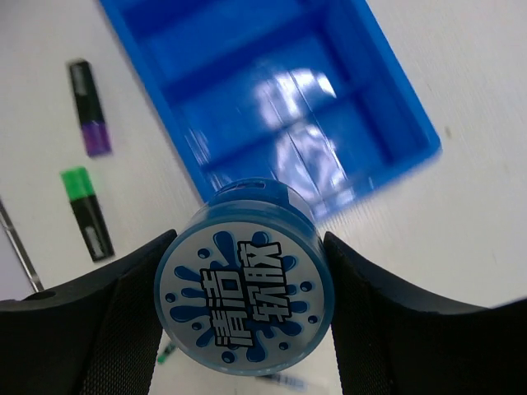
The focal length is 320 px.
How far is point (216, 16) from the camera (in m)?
0.349
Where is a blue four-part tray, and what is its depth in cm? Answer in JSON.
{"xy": [290, 90], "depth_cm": 34.8}
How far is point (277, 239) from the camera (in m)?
0.104
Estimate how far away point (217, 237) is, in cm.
10.5
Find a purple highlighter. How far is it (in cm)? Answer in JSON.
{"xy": [92, 123], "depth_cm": 34.2}
